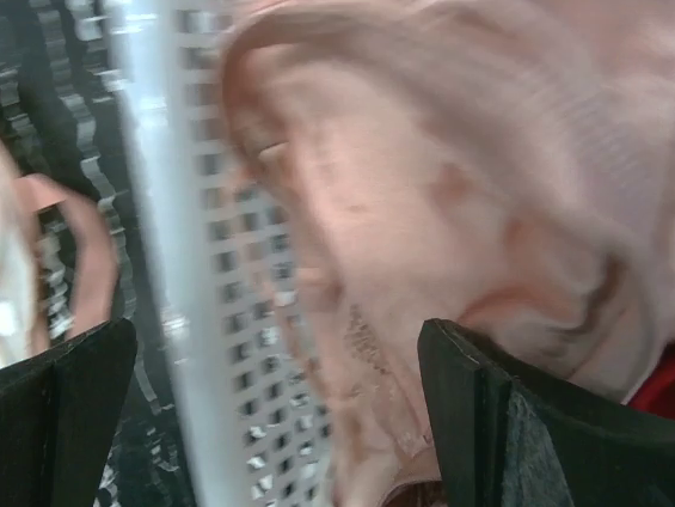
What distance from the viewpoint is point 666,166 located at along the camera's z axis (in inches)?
4.59

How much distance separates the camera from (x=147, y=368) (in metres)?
0.30

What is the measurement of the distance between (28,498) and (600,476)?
0.09 metres

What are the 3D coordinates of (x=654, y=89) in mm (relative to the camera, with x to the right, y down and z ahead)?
(66, -34, 113)

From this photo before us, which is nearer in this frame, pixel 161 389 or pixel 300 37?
pixel 300 37

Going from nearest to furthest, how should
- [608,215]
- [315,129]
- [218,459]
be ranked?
[608,215] → [315,129] → [218,459]

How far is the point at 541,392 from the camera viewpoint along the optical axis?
0.09m

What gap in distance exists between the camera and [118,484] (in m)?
0.34

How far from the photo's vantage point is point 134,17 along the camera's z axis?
139 millimetres

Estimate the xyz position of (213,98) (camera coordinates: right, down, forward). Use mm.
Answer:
(-36, -45, 148)

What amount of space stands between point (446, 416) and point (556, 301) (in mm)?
38

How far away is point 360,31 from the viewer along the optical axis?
123mm

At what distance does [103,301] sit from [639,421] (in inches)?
11.38

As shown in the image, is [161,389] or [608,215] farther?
[161,389]

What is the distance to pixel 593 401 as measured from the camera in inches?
3.42

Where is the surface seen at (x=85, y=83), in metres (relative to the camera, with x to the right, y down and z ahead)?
(-0.136, -0.092, 0.272)

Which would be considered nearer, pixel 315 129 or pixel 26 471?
pixel 26 471

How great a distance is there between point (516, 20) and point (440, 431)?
97mm

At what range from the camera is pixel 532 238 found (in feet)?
0.41

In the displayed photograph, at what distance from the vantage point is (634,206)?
0.389 ft

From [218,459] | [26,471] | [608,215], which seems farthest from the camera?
[218,459]

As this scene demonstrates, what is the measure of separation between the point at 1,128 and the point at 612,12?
317 mm

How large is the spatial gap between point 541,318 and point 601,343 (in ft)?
0.05
